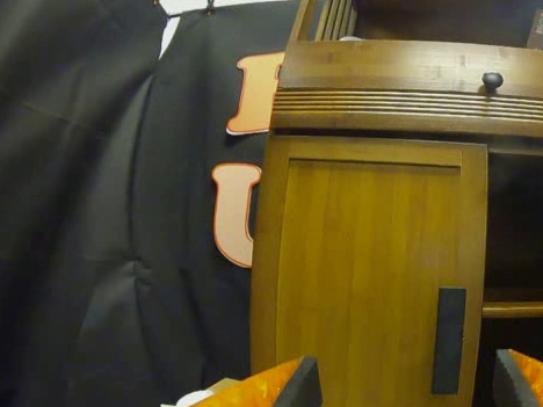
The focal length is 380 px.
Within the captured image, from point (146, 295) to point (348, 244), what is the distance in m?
0.867

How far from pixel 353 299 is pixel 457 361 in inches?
5.67

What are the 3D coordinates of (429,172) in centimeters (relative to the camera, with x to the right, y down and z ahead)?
(18.0, -4.1, 39.6)

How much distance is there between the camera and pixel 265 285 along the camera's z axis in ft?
1.472

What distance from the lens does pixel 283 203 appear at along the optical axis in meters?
0.456

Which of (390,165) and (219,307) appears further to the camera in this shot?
(219,307)

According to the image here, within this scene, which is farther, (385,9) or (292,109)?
(385,9)

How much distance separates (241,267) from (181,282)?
0.245 meters

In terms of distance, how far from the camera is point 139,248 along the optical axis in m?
1.101

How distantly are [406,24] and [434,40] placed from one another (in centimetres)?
9.0

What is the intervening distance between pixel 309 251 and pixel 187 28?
3.989ft

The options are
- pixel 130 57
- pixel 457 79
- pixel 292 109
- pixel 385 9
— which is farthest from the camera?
pixel 130 57

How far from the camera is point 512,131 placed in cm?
35.5

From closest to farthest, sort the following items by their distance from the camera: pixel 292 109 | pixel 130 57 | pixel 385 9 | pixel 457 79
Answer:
pixel 457 79
pixel 292 109
pixel 385 9
pixel 130 57

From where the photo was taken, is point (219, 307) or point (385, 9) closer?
point (385, 9)

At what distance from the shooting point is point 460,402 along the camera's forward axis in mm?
342

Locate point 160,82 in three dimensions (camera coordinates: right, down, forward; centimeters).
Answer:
(-41.7, -45.7, 121.2)

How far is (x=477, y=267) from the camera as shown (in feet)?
1.185

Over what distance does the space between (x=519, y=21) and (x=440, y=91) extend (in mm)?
617

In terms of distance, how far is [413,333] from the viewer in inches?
14.94

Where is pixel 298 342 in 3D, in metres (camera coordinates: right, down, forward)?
(0.023, 0.192, 0.429)

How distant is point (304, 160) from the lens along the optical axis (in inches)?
17.87

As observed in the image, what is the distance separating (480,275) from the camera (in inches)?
14.11
